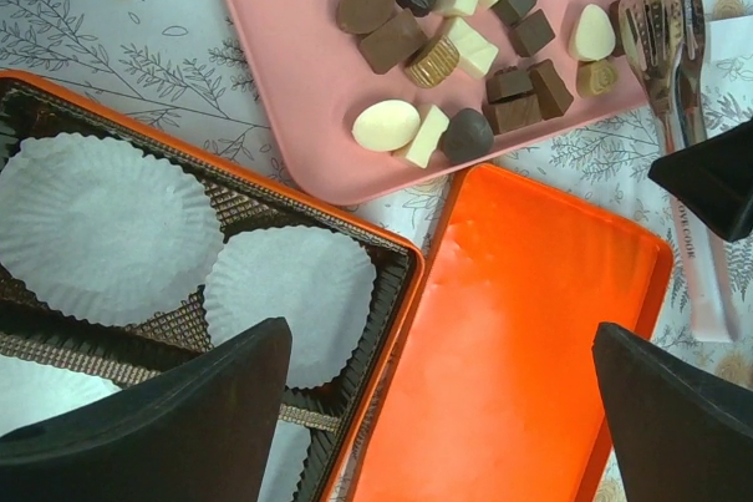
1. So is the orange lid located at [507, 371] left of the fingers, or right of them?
right
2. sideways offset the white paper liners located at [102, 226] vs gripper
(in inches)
left by 6.3
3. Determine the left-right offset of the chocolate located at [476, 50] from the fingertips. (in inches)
right by 0.6
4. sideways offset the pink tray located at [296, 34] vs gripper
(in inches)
left by 3.2
